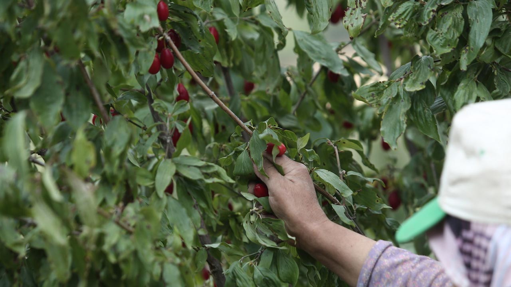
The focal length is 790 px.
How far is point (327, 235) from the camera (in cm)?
128.1
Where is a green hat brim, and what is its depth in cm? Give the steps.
Position in the image: (420, 221)
Opposite edges: (396, 240), (439, 206)
Size in pixels = √((439 − 396)² + (240 − 206)²) = 55 px
Physical size ≈ 7.0 cm
Distance from the camera = focal length × physical size / size in pixels = 790 × 7.0 / 55 = 100.5 cm
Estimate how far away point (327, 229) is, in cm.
128.8
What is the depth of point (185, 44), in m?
1.400
